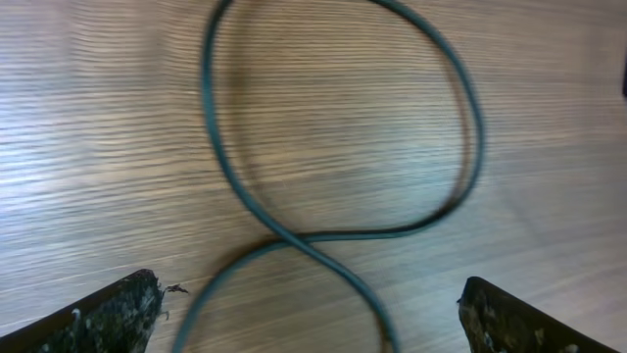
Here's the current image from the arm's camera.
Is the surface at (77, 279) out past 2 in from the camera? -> yes
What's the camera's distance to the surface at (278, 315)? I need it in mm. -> 182
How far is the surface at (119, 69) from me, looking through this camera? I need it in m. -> 0.148
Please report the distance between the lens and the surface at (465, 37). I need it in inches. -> 8.6
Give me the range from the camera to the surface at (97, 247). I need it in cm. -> 14.9
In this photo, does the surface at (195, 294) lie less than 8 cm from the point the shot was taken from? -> no
